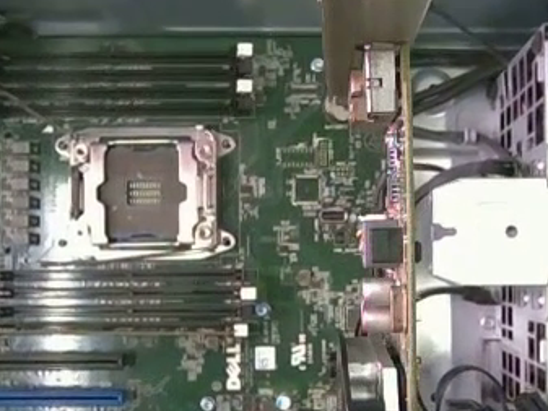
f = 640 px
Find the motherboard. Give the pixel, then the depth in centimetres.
(152, 273), 37.2 cm
